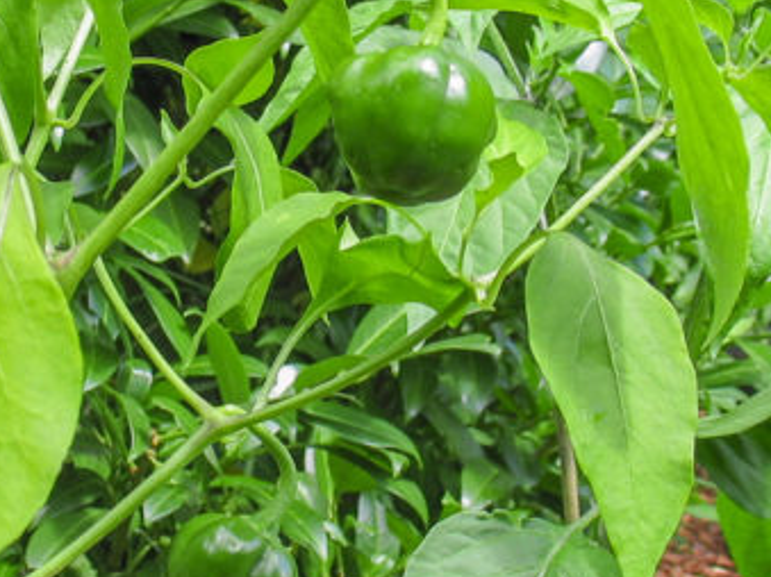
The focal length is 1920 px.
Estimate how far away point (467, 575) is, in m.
0.521
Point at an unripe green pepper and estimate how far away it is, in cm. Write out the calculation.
Pixel: (412, 121)
Edge pixels: (330, 87), (483, 151)
Apparent span = sqrt((483 - 330)^2 + (151 - 87)^2) = 166 px
Actual span: about 3.6 cm
Depth = focal length * actual span / apparent span = 1920 * 3.6 / 166 = 41.6 cm
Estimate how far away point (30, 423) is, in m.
0.366
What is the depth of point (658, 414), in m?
0.440
